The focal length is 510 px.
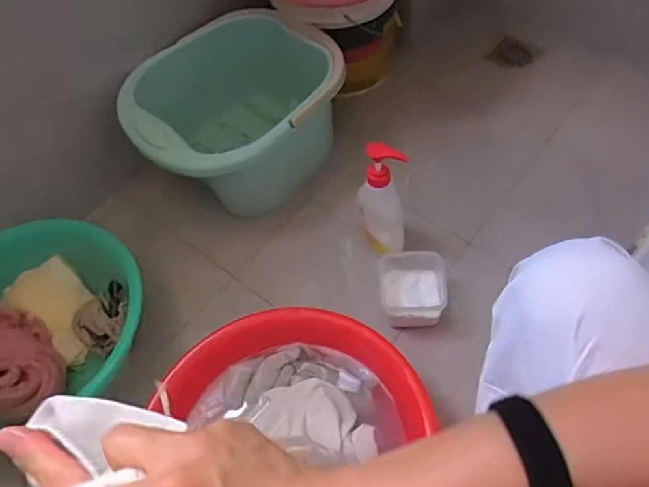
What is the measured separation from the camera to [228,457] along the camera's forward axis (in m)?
0.274

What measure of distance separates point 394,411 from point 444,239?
359mm

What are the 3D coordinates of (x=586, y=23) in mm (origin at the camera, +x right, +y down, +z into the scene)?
(578, -485, 1092)

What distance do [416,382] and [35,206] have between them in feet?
2.169

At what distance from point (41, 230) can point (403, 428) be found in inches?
25.35

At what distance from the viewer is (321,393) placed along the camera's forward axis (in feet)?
2.371

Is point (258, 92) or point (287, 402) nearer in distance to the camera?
point (287, 402)

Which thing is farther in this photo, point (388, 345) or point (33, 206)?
point (33, 206)

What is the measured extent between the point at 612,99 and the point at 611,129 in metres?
0.064

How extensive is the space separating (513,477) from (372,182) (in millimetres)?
552

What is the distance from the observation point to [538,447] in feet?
0.866

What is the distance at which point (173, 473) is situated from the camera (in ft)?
0.848

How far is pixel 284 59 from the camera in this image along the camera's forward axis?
102.3 cm

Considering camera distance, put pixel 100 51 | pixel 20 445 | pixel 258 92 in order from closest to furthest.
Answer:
pixel 20 445 < pixel 100 51 < pixel 258 92

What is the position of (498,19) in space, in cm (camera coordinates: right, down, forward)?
(42.8, -54.8, 122.7)

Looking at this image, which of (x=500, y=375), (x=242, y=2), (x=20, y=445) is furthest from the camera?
(x=242, y=2)

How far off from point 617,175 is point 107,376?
101.7 centimetres

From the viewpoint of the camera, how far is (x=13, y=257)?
841 millimetres

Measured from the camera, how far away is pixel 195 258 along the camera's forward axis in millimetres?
933

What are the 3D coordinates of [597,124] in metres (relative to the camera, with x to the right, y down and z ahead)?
(0.595, -0.260, 1.077)

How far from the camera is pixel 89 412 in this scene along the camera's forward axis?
35.4cm

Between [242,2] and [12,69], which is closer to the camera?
[12,69]

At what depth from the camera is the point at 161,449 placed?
0.277 meters
